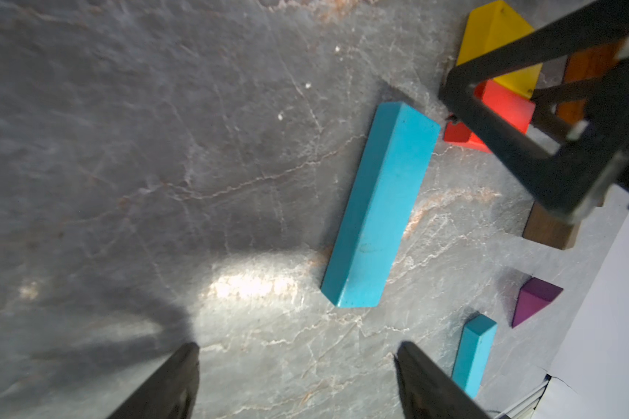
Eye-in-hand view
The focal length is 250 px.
(1) the depth at the red block at (506, 103)?
1: 13 centimeters
2: 28 centimeters
Solution: 1
(2) Distance from the end of the fingers to the yellow block at (496, 25), please.
1: 28 centimeters
2: 16 centimeters
Solution: 2
(3) Side offset from my fingertips to the red block at (506, 103)?
1: left: 11 centimeters
2: right: 11 centimeters
Solution: 2
(4) by how far is the red block at (506, 103) above or below the gripper axis in the wrist cam image
1: down: 8 centimeters
2: up: 8 centimeters
Solution: 2
